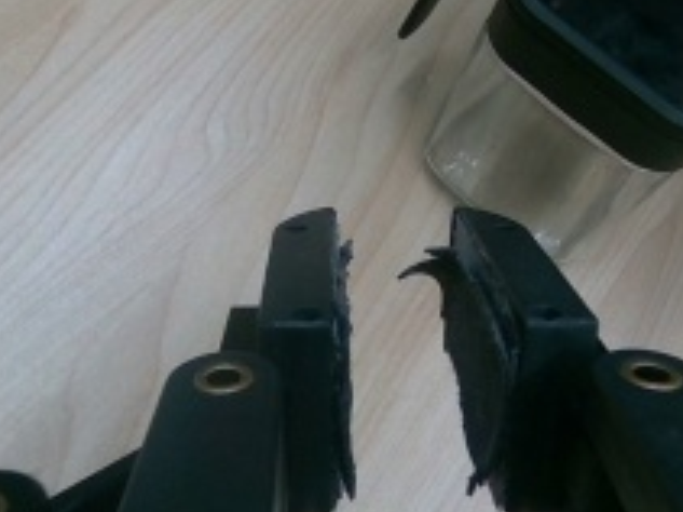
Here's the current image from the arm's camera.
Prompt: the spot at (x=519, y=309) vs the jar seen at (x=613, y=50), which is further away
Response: the jar seen at (x=613, y=50)

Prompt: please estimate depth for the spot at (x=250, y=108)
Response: 26.5 centimetres

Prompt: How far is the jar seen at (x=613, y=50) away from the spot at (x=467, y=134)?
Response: 5.7 centimetres

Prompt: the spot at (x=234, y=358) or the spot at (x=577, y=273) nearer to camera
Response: the spot at (x=234, y=358)

